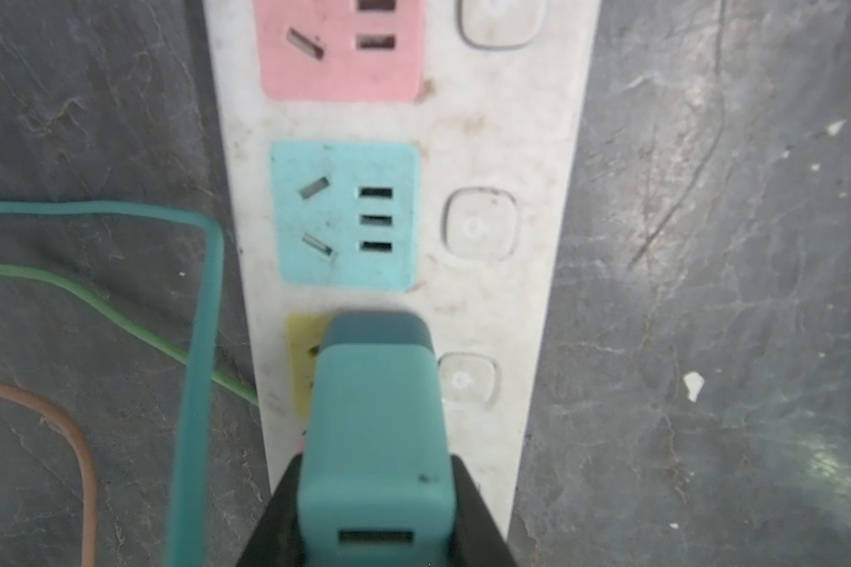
> Suppose a person claims the yellow socket @ x=300, y=366 is farther from the lens than the teal plug. Is that person wrong or right?
right
> Listing them right to left as the camera sees them, which should I name first, the teal plug or the power strip?
the power strip
> One person says the teal plug is left of the power strip in the camera view; another says right. Which word did the correct person use: right or left?
left
> If the camera moved only as far as the yellow socket @ x=300, y=366 is away, would it still fall short of the teal plug?
no
